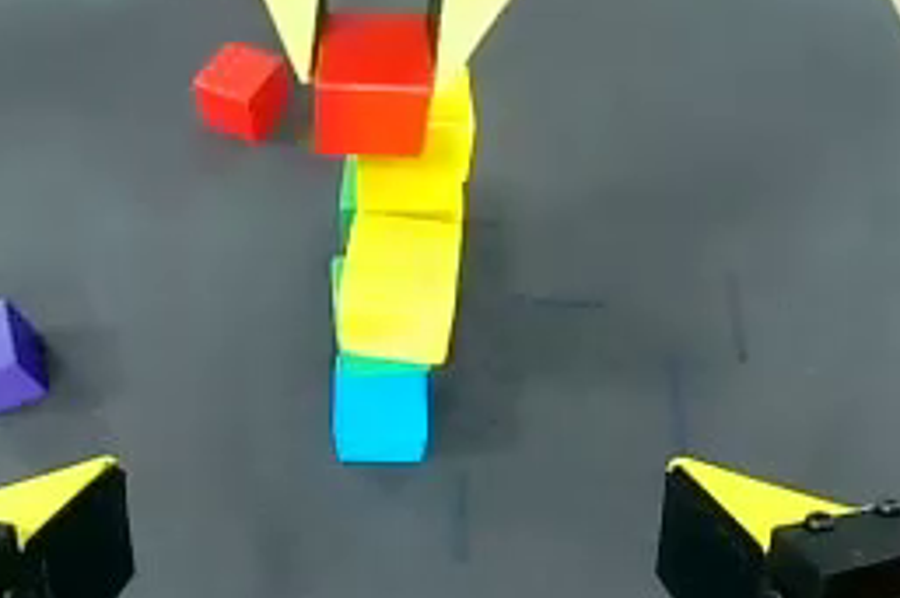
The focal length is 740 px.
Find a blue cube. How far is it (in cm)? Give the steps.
Pixel: (379, 403)
Endpoints: (334, 409), (428, 409)
Size in pixels = 428 − 334 = 94 px
Real size ≈ 3.1 cm
Distance from the camera = focal length × real size ÷ size in pixels = 740 × 3.1 ÷ 94 = 24.4 cm
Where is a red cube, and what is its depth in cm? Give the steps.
Pixel: (372, 64)
Endpoints: (372, 15), (372, 155)
Size in pixels = 155 − 15 = 140 px
Real size ≈ 3.9 cm
Distance from the camera = focal length × real size ÷ size in pixels = 740 × 3.9 ÷ 140 = 20.6 cm
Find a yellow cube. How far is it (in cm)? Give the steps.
Pixel: (404, 264)
Endpoints: (388, 357), (408, 218)
Size in pixels = √((408 − 388)² + (357 − 218)²) = 140 px
Real size ≈ 3.8 cm
Distance from the camera = focal length × real size ÷ size in pixels = 740 × 3.8 ÷ 140 = 20.1 cm
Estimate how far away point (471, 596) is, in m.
0.225
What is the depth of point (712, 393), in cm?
26.9
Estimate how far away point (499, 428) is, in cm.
26.1
